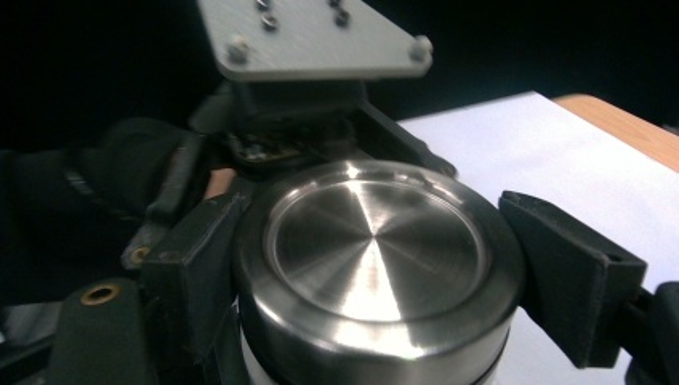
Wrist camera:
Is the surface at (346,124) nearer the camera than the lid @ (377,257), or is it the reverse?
The lid @ (377,257) is nearer.
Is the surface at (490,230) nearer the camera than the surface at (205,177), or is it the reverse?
The surface at (490,230) is nearer.
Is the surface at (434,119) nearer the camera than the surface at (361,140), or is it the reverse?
The surface at (361,140) is nearer.
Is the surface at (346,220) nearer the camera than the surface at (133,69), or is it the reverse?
The surface at (346,220) is nearer.
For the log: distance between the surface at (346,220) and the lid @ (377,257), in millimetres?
Around 13 millimeters.
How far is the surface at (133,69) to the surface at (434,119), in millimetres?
Close to 562 millimeters.
